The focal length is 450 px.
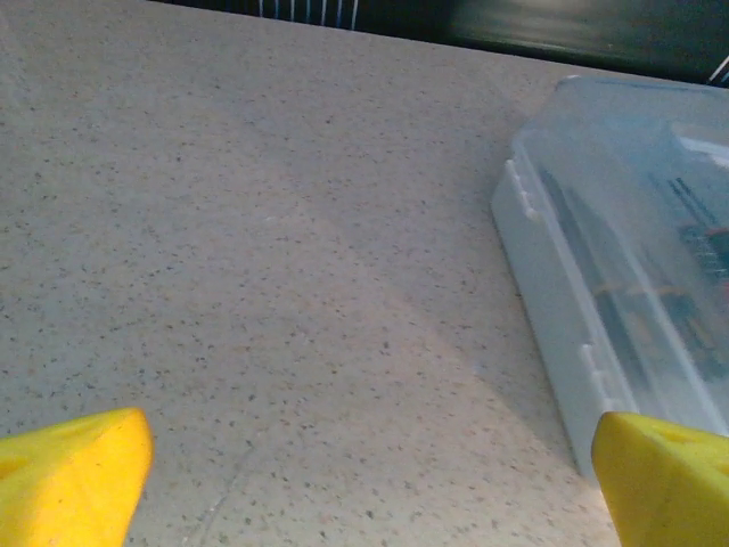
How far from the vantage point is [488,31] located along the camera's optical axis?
0.549 m

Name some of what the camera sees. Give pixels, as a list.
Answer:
- case [638,262]

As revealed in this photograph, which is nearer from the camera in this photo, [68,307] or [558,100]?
[68,307]

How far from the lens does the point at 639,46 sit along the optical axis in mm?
568

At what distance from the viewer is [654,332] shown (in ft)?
0.804

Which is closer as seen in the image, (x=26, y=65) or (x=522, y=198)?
(x=522, y=198)

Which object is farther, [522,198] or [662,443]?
[522,198]

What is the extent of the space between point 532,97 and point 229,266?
398 mm

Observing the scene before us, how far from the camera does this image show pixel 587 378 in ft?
0.847

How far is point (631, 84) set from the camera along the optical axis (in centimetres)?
29.3

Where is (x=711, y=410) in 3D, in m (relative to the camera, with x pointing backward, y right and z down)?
(-0.218, 0.173, 0.069)

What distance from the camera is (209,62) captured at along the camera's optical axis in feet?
1.478

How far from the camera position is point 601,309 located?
26.3cm

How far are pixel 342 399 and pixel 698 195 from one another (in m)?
0.258

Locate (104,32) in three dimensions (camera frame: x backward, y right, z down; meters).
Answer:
(-0.451, -0.268, -0.247)

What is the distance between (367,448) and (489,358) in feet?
0.352

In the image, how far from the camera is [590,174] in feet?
0.964

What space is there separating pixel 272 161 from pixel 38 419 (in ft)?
0.821
